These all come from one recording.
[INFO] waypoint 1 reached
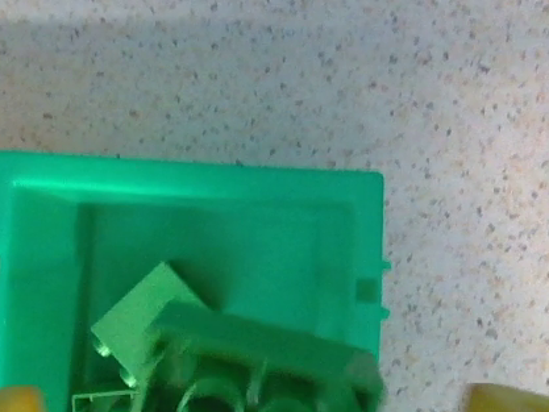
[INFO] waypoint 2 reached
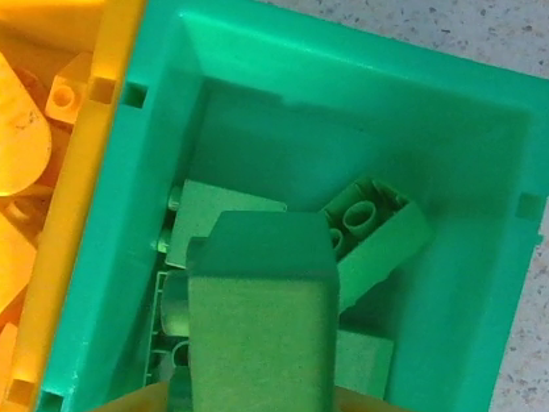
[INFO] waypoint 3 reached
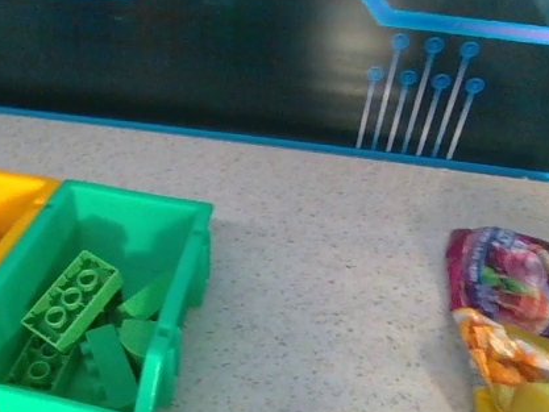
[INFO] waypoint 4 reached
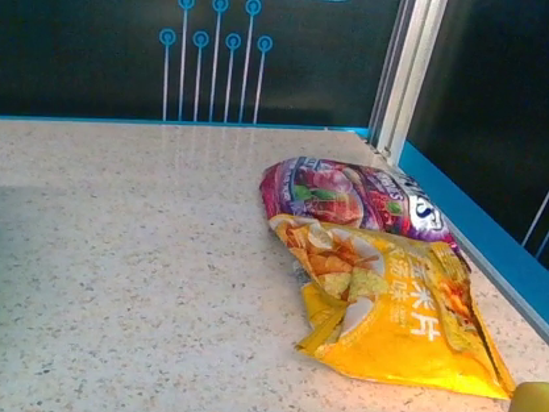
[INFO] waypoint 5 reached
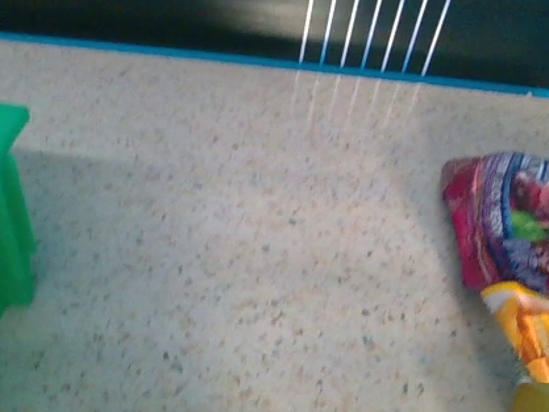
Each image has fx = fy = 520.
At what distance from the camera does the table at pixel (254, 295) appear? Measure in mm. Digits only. 240
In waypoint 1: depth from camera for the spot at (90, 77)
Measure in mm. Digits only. 233
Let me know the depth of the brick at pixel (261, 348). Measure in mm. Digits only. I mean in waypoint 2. 67
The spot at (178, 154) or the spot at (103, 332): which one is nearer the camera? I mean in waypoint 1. spot at (103, 332)
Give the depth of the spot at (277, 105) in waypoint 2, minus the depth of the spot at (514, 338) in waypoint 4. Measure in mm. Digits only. -136
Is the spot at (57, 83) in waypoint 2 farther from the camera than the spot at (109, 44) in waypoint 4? Nope.
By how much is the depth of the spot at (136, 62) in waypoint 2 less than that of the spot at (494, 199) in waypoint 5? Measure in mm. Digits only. 133
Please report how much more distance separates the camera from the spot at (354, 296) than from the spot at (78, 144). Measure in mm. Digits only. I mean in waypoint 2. 48
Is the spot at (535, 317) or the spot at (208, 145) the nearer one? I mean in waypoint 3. spot at (535, 317)
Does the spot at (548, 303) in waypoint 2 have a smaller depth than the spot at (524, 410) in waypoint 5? Nope.
